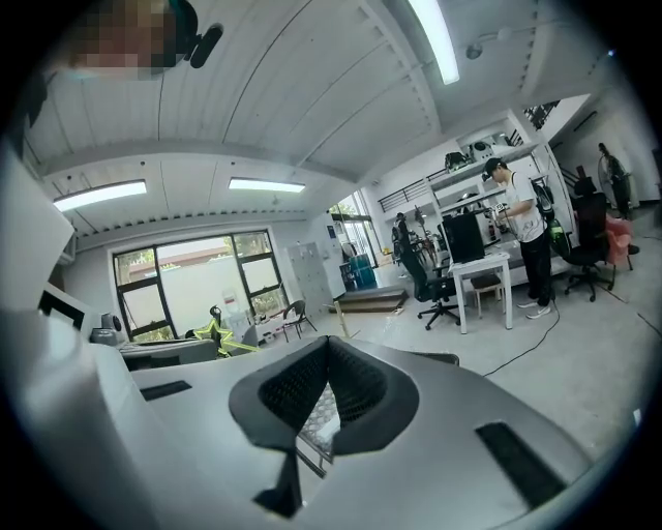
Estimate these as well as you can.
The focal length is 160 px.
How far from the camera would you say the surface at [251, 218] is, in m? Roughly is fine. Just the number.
3.26
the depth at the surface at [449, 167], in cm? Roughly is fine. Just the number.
183
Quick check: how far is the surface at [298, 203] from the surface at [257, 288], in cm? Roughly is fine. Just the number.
227
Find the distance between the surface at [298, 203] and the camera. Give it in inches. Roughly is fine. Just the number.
145
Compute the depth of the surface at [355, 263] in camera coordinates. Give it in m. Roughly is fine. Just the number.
4.44
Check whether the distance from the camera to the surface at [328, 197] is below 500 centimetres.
Yes
